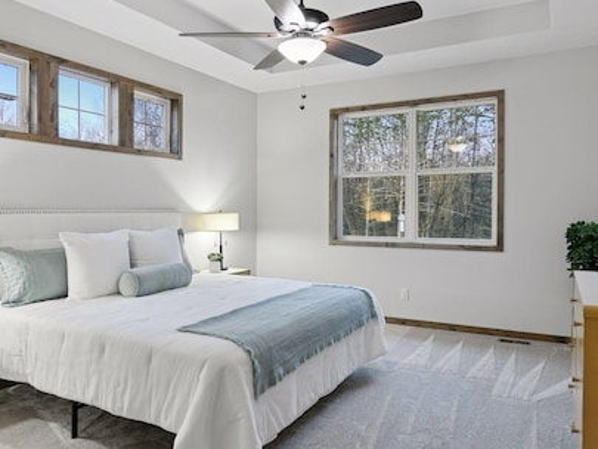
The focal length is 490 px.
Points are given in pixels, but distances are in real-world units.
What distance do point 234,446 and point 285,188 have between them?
3.97 m

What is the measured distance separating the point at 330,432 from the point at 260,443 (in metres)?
0.65

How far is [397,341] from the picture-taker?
458 centimetres

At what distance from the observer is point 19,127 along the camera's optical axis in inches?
140

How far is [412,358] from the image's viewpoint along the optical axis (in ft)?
13.4

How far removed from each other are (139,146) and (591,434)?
4.03m

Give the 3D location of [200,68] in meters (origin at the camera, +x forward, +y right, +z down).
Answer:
(4.92, -1.01, -1.59)

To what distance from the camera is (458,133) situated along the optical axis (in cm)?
496

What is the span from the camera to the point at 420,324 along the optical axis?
5132 mm

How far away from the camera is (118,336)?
2462mm

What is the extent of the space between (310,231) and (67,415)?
3.34 m

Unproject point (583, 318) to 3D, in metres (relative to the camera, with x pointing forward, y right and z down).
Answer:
(1.74, 1.00, 0.33)

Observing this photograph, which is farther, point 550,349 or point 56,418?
point 550,349

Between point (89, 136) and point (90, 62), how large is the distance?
1.96ft

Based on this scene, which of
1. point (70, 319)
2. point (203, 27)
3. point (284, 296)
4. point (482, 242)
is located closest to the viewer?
point (70, 319)

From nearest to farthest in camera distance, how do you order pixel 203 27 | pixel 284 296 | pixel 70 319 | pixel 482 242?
pixel 70 319, pixel 284 296, pixel 203 27, pixel 482 242

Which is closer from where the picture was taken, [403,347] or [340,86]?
[403,347]

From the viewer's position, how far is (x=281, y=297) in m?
3.36

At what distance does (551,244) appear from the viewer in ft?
14.7

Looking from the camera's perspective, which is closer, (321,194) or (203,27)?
(203,27)

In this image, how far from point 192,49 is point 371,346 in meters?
2.97

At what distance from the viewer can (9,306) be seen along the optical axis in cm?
305

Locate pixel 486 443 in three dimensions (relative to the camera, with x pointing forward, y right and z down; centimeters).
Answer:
(264, 100, 116)
